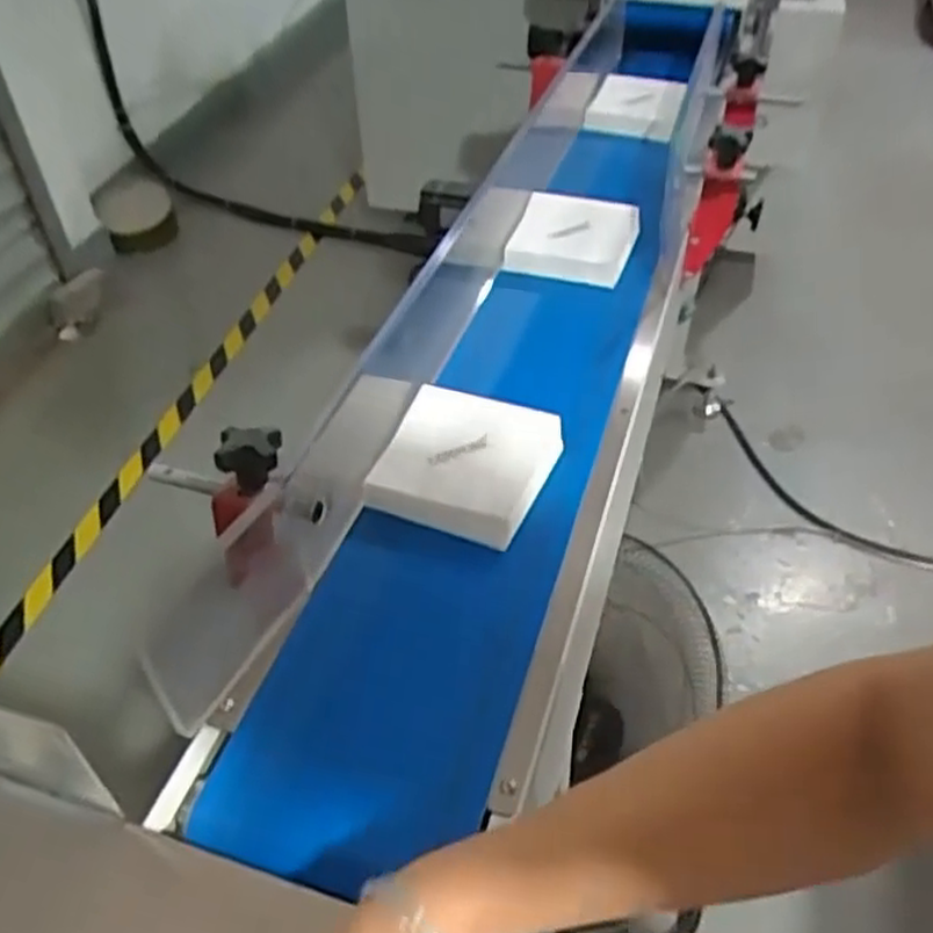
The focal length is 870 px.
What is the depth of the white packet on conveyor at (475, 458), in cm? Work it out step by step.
Edges: (391, 438), (542, 488)
True size ≈ 11.8 cm
Size in pixels = sqrt((542 - 391)^2 + (488 - 438)^2) = 159 px
Distance = focal length * true size / size in pixels = 870 * 11.8 / 159 = 64.6 cm
